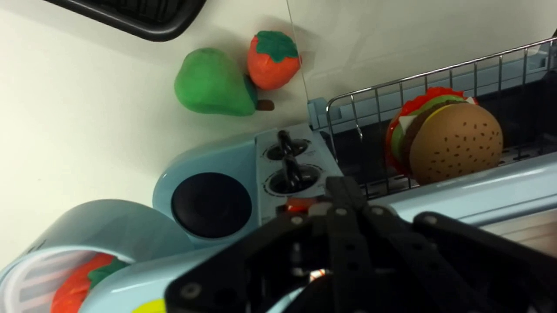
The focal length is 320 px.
1. Hey, how wide's the green toy fruit at (213, 88) in cm? Digits only.
7.2
2. The plush strawberry at (273, 58) from the lid at (374, 41), distance in cm? Digits only.
11.8
3. Tell me how wide the plush strawberry at (273, 58) is. In cm, please. Digits only.
4.9
4. Which of the green toy fruit at (213, 88) and the lid at (374, 41) is the camera farther from?
lid
